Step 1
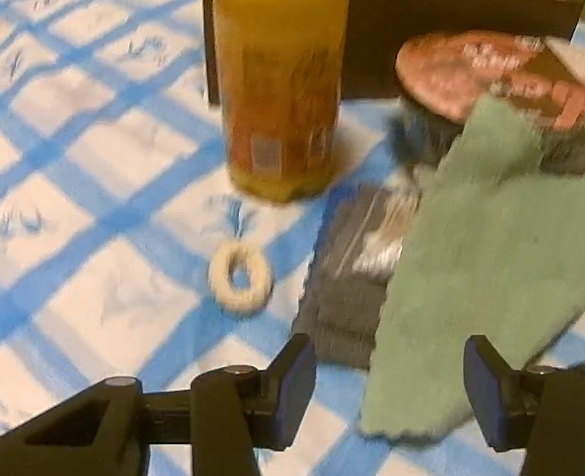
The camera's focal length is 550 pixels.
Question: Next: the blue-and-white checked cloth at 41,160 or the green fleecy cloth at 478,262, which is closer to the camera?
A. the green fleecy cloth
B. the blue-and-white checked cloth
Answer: A. the green fleecy cloth

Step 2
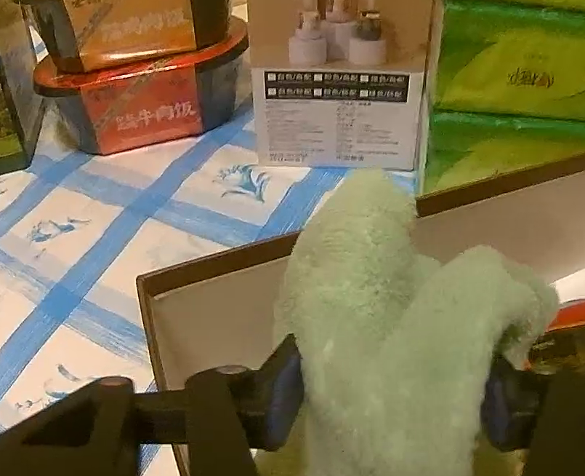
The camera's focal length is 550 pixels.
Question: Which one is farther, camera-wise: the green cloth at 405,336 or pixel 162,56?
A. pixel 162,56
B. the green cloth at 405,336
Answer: A. pixel 162,56

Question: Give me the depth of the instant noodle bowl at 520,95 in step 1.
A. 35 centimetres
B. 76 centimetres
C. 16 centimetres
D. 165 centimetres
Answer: A. 35 centimetres

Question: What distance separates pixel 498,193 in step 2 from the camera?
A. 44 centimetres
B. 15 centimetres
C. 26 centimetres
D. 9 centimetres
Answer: C. 26 centimetres

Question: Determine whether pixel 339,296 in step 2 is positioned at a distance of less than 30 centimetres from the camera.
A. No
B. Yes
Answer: B. Yes

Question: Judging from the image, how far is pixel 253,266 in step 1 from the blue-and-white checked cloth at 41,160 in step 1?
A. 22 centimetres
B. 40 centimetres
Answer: A. 22 centimetres

